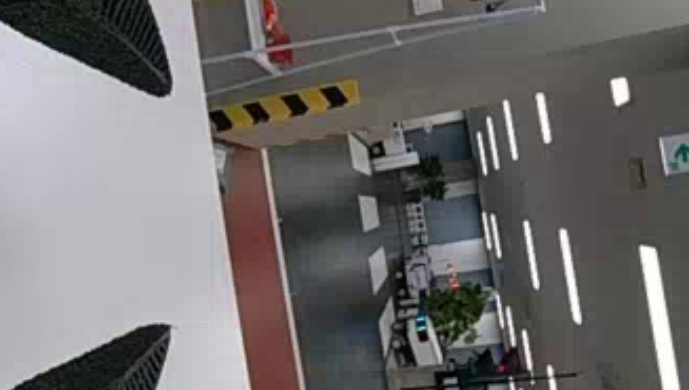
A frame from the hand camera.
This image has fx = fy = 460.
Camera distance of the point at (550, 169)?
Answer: Roughly 244 in from the viewpoint.
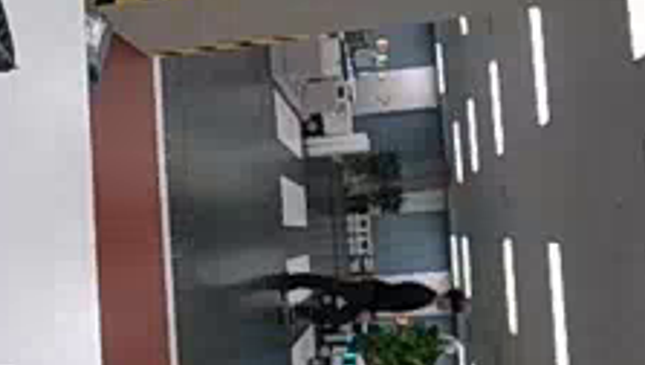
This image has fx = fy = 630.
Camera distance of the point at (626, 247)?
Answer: Roughly 180 in from the viewpoint.
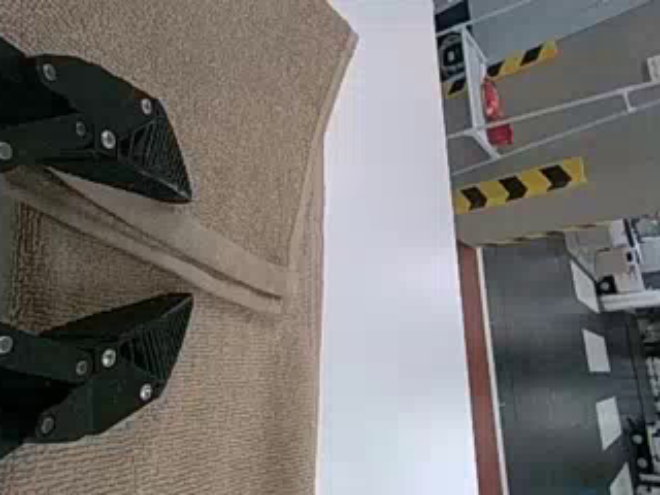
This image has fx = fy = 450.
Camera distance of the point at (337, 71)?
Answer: Roughly 13 in from the viewpoint.
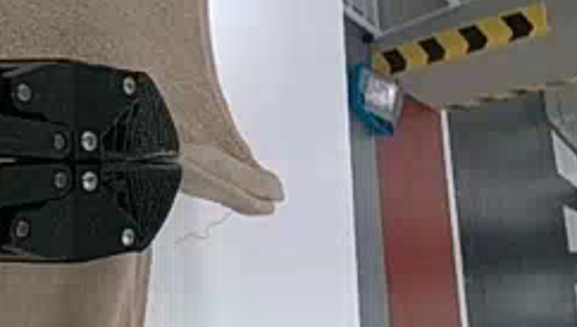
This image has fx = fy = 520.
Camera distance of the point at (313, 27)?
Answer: Roughly 21 in from the viewpoint.
